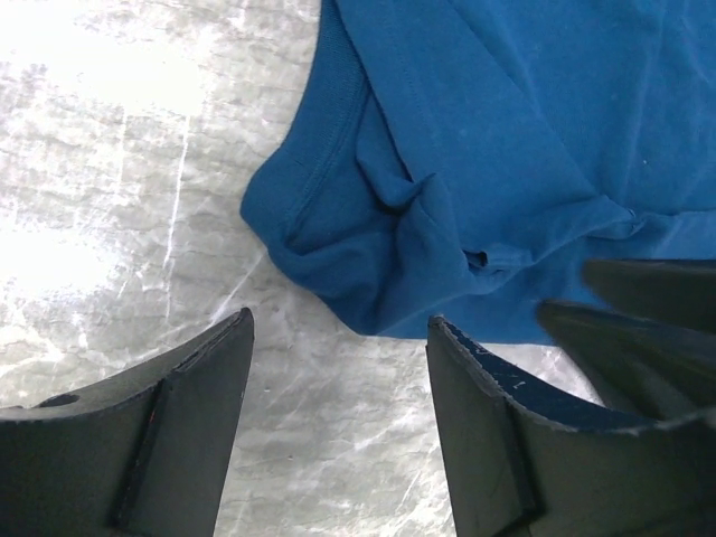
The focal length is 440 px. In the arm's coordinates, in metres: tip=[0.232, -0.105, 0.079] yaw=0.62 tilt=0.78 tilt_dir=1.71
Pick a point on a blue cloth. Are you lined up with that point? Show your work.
Blue cloth: pixel (478, 145)
Spot straight below the gripper: (285, 280)
Offset right in the picture ≈ 0.098 m
Offset up in the picture ≈ 0.065 m
Picture right, in the arm's axes = (cos(yaw), sin(yaw)) = (cos(0.62), sin(0.62)) = (0.814, 0.581)
Picture up, in the arm's axes = (-sin(yaw), cos(yaw)) = (-0.581, 0.814)
Move = offset right × picture right + offset up × picture up = 0.098 × (0.814, 0.581) + 0.065 × (-0.581, 0.814) = (0.042, 0.110) m
Target = tip + move = (0.232, -0.105) + (0.042, 0.110) = (0.274, 0.005) m
Distance to move = √(0.042² + 0.110²) = 0.118 m
Lined up (within 0.02 m)? 0.118 ≥ 0.02, so no
